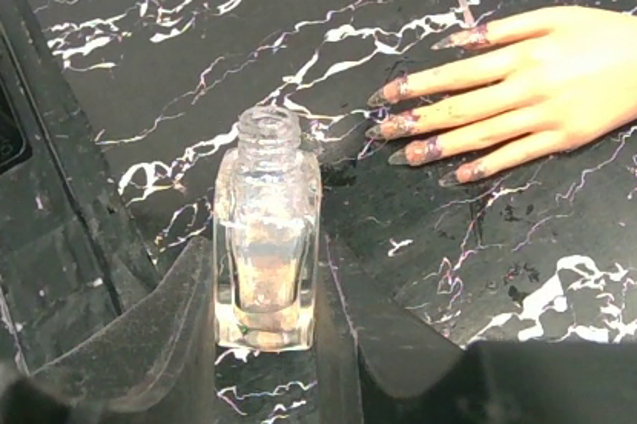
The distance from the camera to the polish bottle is 0.127 m.
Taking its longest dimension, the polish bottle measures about 0.049 m.
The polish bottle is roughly 0.020 m across.
